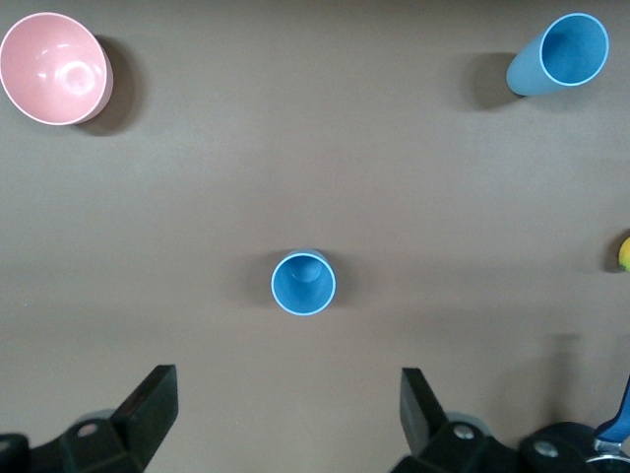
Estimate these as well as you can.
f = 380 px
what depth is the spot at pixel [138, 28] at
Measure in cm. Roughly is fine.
About 52 cm.

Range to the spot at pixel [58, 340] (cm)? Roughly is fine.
About 59 cm.

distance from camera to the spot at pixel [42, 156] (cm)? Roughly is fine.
About 55 cm.

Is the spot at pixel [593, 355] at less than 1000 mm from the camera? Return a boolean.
True

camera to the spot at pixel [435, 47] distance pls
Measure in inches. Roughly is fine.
About 21 in.

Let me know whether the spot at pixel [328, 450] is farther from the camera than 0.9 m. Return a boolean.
False

